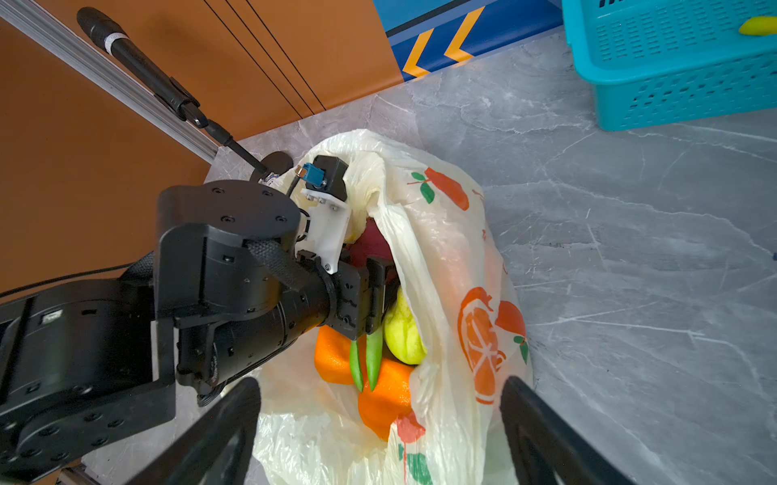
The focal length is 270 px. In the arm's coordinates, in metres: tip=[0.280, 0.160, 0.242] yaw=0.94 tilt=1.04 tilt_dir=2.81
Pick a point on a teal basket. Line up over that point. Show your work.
Teal basket: pixel (670, 64)
Where the gripper would land: (480, 392)
Gap right in the image ~ 0.201 m
Gap up in the image ~ 0.211 m
Image right, in the arm's axes = (cos(yaw), sin(yaw)) = (cos(0.94), sin(0.94)) = (0.590, 0.808)
Image up, in the arm's axes = (-sin(yaw), cos(yaw)) = (-0.808, 0.590)
Move = gap right * image right + gap up * image up = 0.201 * (0.590, 0.808) + 0.211 * (-0.808, 0.590) = (-0.052, 0.287) m
New position = tip + move = (0.280, 0.160) + (-0.052, 0.287) = (0.228, 0.447) m
Distance to move = sqrt((-0.052)**2 + 0.287**2) = 0.292 m
Lined up before the move (within 0.02 m)? 0.292 >= 0.02, so no
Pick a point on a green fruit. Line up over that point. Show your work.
Green fruit: pixel (403, 339)
Where the gripper would land: (480, 392)
Gap right in the image ~ -0.057 m
Gap up in the image ~ 0.044 m
Image right, in the arm's axes = (cos(yaw), sin(yaw)) = (cos(0.94), sin(0.94)) = (0.590, 0.808)
Image up, in the arm's axes = (-sin(yaw), cos(yaw)) = (-0.808, 0.590)
Move = gap right * image right + gap up * image up = -0.057 * (0.590, 0.808) + 0.044 * (-0.808, 0.590) = (-0.069, -0.020) m
New position = tip + move = (0.280, 0.160) + (-0.069, -0.020) = (0.211, 0.140) m
Distance to move = sqrt((-0.069)**2 + (-0.020)**2) = 0.072 m
Lined up before the move (within 0.02 m)? 0.072 >= 0.02, so no
